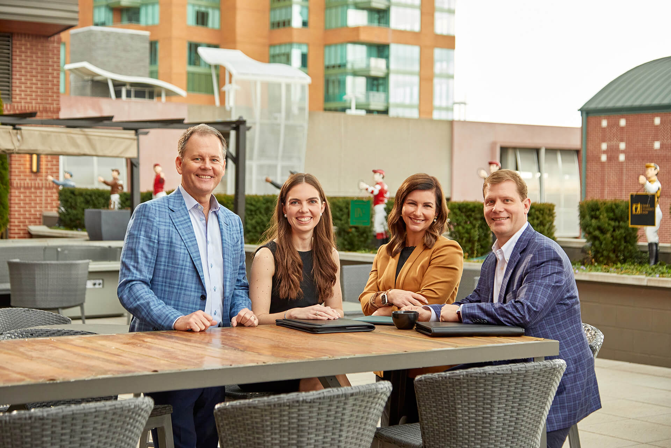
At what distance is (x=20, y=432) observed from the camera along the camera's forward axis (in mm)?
1986

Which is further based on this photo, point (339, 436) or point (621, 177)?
point (621, 177)

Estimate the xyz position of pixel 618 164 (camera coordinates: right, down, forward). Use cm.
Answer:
(712, -150, 1944)

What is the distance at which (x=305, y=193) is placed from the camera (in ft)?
12.5

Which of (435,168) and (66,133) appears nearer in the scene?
(66,133)

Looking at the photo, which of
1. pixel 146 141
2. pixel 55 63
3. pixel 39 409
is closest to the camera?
pixel 39 409

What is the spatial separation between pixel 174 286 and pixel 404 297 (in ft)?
3.73

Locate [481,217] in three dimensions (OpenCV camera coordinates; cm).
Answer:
(220, -9, 1162)

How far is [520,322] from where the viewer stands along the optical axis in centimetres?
328

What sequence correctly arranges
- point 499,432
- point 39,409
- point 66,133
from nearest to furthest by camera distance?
1. point 39,409
2. point 499,432
3. point 66,133

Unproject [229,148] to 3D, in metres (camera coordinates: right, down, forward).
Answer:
(-3.72, -2.64, 27.17)

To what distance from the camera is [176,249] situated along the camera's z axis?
3311 mm

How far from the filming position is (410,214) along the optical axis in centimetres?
397

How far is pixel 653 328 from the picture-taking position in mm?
7949

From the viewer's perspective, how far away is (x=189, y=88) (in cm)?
5562

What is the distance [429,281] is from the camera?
3.93m

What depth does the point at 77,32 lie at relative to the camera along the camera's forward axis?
4266cm

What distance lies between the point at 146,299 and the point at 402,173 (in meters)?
29.8

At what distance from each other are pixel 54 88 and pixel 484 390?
1658cm

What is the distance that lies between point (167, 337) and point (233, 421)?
34.3 inches

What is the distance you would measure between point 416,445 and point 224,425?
95 cm

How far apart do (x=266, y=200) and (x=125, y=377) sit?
11178 millimetres
